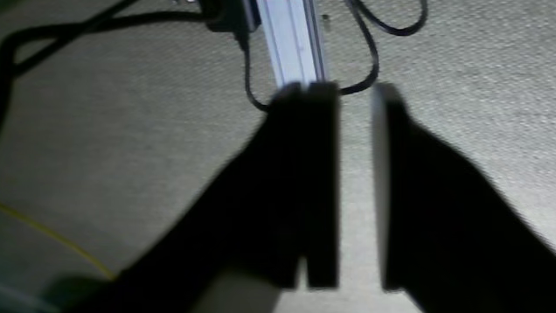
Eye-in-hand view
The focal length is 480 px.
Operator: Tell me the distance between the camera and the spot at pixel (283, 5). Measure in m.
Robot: 0.607 m.
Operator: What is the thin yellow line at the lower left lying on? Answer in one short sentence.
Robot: It is lying on the grey woven-looking surface.
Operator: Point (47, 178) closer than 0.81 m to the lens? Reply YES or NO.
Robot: NO.
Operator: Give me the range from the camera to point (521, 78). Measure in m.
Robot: 0.655 m.
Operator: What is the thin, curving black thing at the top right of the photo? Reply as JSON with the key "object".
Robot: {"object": "cable"}
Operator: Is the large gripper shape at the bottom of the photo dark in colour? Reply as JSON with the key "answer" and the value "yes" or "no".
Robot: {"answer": "yes"}
